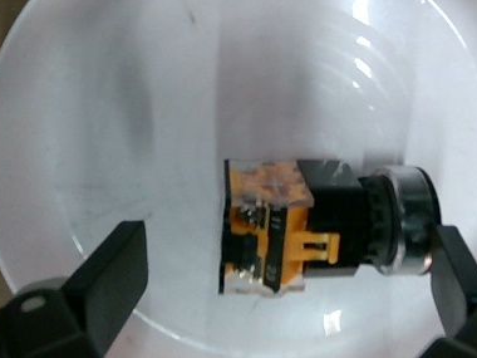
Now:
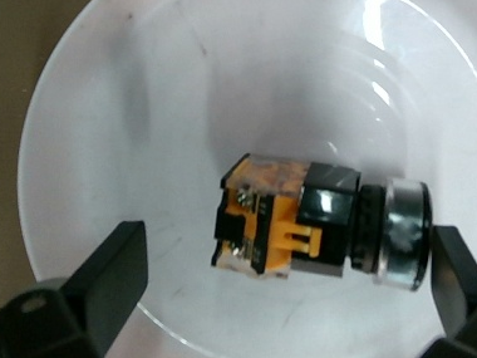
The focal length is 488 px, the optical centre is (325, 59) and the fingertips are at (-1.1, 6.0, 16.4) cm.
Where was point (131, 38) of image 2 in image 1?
out of view
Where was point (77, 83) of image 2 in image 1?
[51, 39]
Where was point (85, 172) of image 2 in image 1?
[53, 136]
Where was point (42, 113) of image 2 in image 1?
[11, 67]
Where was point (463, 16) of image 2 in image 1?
[472, 10]
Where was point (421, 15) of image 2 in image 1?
[427, 4]
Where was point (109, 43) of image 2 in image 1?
out of view
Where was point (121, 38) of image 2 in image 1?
out of view
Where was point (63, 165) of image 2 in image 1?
[29, 126]
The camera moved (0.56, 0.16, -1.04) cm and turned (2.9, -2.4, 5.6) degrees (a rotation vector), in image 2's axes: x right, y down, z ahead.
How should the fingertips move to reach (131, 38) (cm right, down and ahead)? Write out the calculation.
Match in image 1: out of view, so can't triangulate
Depth ≈ 16.9 cm
Right of the camera = (x - centre x) * depth / focal length = (131 - 325) * 16.9 / 488 = -6.7 cm
Down from the camera = (y - centre y) * depth / focal length = (38 - 59) * 16.9 / 488 = -0.7 cm
From the fingertips = (right, down, depth) - fingertips = (-6.7, -0.7, 16.9) - (-1.1, 6.0, 16.4) = (-5.6, -6.7, 0.5) cm
Would the fingertips close on that exact spot? no
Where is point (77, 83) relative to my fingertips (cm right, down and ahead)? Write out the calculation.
Match in image 1: (51, 39)
Lens distortion: small
Without the rotation = (51, 39) rotated by (-2.9, 2.4, -5.6) degrees = (78, 89)
Disparity in y = 89 - 83 = 6 px, too small to triangulate
Depth ≈ 16.4 cm
Right of the camera = (x - centre x) * depth / focal length = (77 - 325) * 16.4 / 488 = -8.3 cm
Down from the camera = (y - centre y) * depth / focal length = (83 - 59) * 16.4 / 488 = 0.8 cm
From the fingertips = (right, down, depth) - fingertips = (-8.3, 0.8, 16.4) - (-1.1, 6.0, 16.4) = (-7.2, -5.2, 0.0) cm
Would the fingertips close on that exact spot? no
